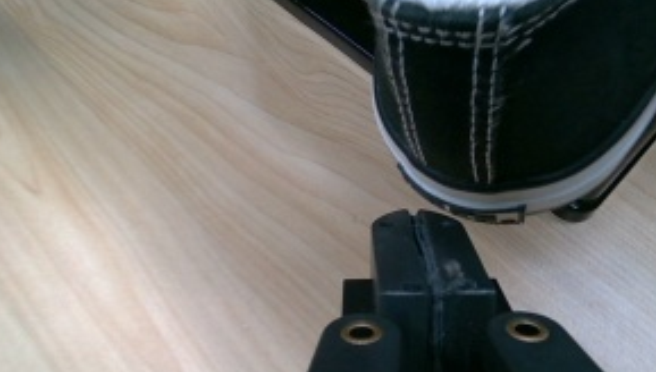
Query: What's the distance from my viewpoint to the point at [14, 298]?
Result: about 25.0 cm
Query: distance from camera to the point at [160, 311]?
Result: about 23.8 cm
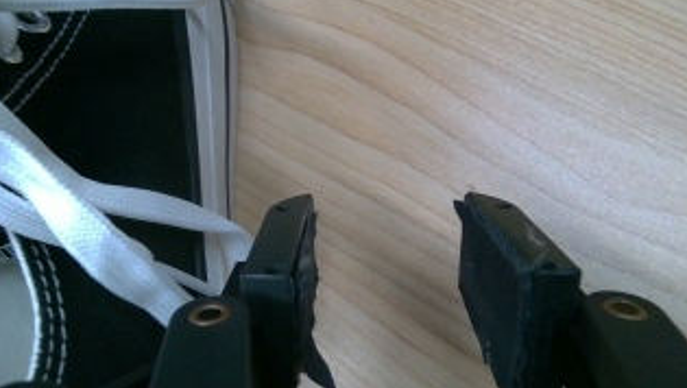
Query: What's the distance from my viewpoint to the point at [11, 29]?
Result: about 10.8 cm
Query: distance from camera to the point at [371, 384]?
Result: about 13.4 cm
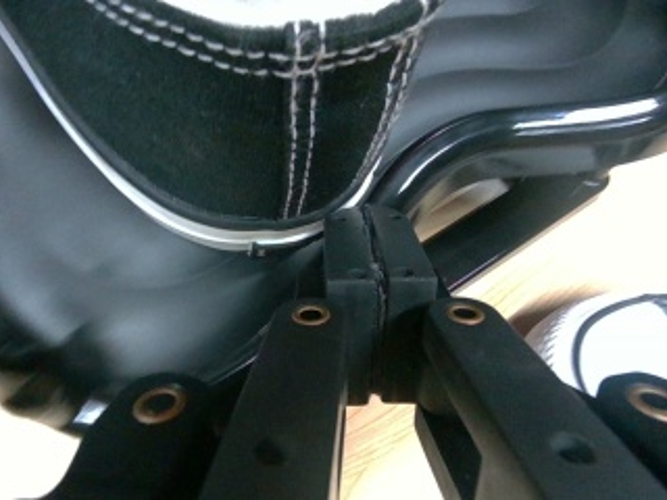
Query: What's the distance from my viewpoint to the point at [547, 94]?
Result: about 16.0 cm
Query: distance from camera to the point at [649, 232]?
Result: about 25.0 cm
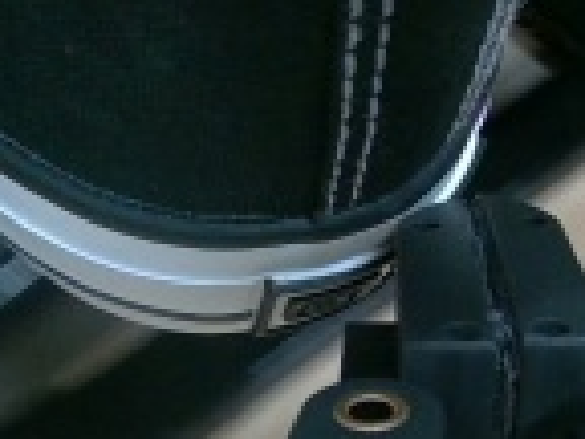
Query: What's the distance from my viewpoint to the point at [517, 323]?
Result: about 8.4 cm
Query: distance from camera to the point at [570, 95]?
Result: about 26.3 cm
